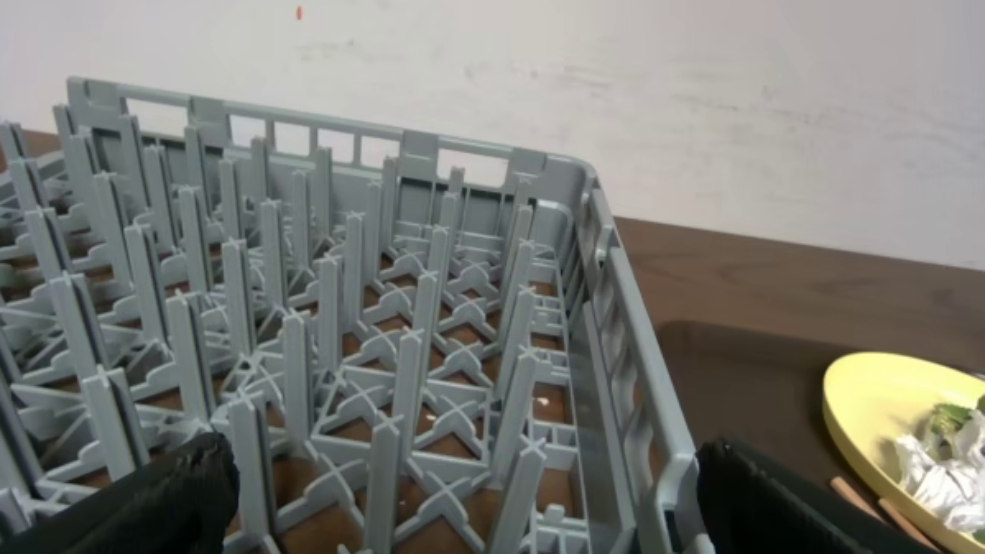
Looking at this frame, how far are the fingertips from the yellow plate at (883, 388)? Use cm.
Something like 43.1 centimetres.

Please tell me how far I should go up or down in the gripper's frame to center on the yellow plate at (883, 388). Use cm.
Move the gripper 17.4 centimetres down.

